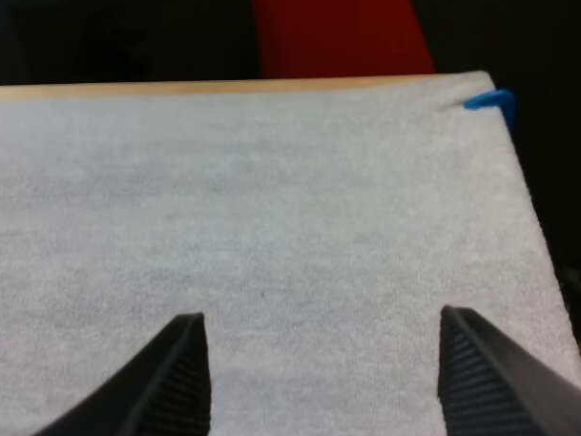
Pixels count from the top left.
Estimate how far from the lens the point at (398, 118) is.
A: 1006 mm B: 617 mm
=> B
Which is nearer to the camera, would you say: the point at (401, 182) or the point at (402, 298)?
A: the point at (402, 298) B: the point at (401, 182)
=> A
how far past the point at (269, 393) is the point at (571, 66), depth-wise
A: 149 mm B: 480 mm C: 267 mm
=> B
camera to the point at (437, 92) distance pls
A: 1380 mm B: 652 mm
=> B
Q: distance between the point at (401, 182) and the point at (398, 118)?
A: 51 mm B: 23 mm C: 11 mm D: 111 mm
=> D
